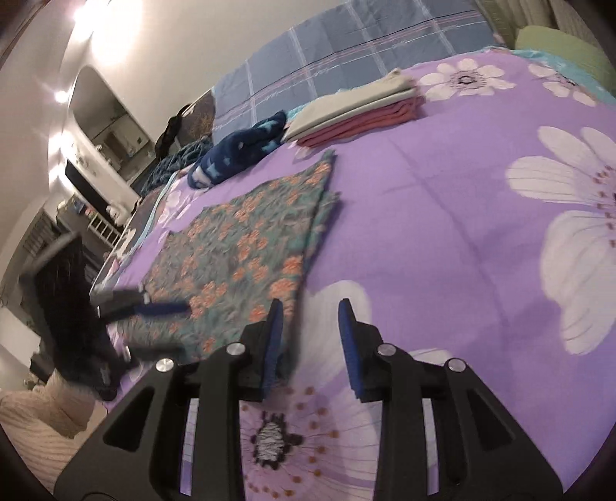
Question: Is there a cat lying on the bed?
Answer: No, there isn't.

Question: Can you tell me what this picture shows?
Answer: A black gripper reaches over a bed with a purple flowered cover, where a dark floral cloth is laid out near some folded fabrics.

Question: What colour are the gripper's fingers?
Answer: Black

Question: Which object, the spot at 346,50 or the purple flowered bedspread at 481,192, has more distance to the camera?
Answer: spot at 346,50

